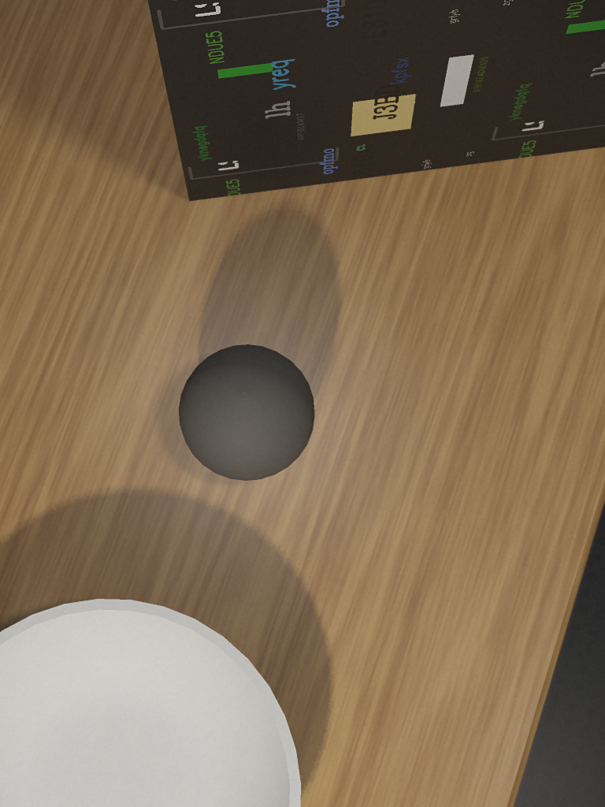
Q: What distance is the ball at 246,412 from the camera at? Round it.
A: approximately 0.42 meters
Q: Which is farther out, the spot at pixel 226,83 or the spot at pixel 143,91?
A: the spot at pixel 143,91
Q: Please tell me the depth of the spot at pixel 224,120 as seen from the camera. Round it.
A: approximately 0.42 meters
Q: Along the viewing direction, how far away is the spot at pixel 464,472? Round it.
A: approximately 0.45 meters
Q: Which would the camera see as farther away: the spot at pixel 275,0 or the spot at pixel 484,790?
A: the spot at pixel 484,790
Q: distance camera the spot at pixel 565,376
Round it.
A: approximately 0.46 meters
Q: If you measured straight from the spot at pixel 464,472 to the ball at 246,412 with a ruler, what would you get? Round it.
A: approximately 0.08 meters
